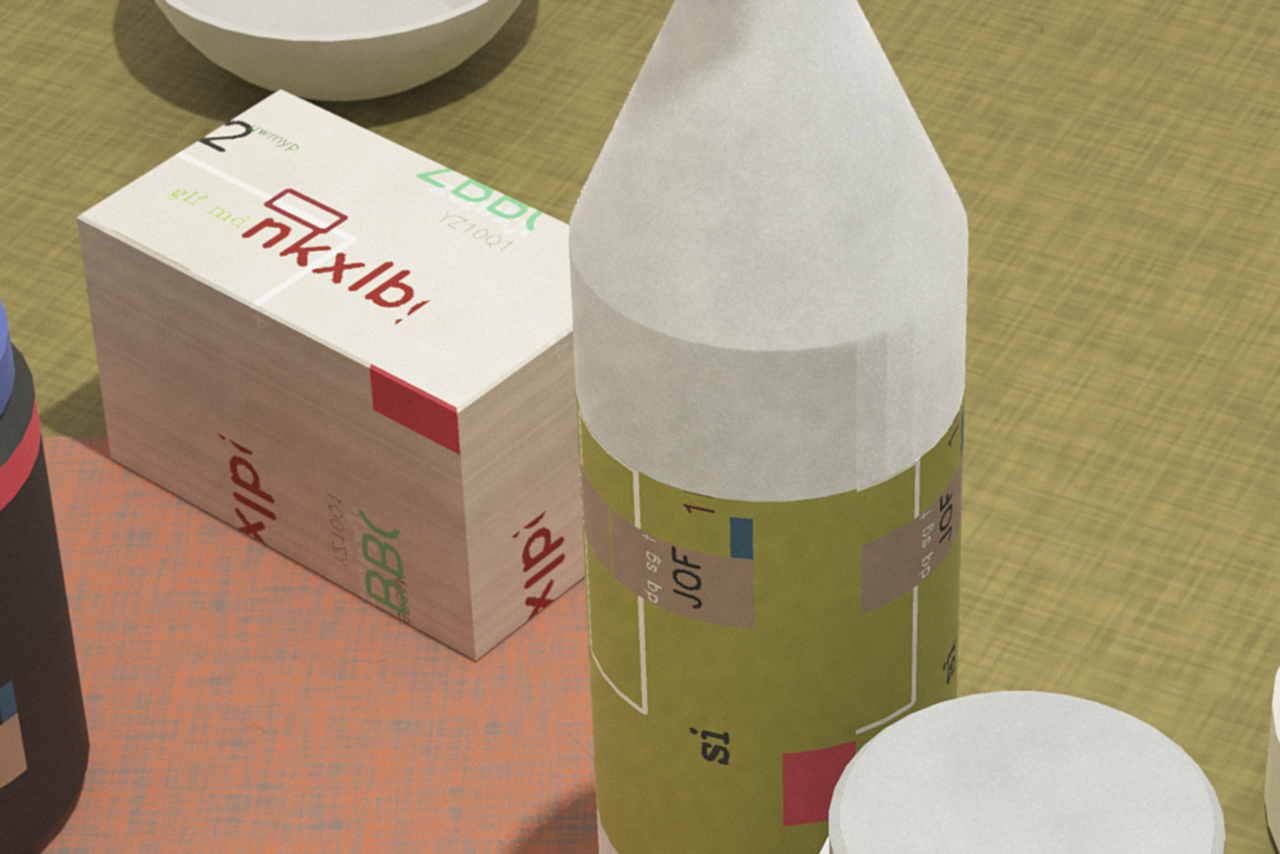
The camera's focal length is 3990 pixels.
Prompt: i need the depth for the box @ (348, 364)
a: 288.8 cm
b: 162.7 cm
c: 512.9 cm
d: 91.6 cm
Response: d

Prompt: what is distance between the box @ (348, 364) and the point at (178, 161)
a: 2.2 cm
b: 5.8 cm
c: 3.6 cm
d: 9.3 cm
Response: d

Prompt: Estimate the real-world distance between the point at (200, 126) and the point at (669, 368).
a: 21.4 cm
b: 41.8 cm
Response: b

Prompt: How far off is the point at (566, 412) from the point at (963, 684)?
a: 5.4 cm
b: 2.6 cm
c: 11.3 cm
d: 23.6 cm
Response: c

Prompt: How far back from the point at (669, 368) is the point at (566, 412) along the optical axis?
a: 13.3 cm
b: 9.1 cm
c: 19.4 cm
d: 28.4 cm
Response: c

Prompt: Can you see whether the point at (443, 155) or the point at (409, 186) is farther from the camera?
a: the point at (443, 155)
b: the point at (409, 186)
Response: a

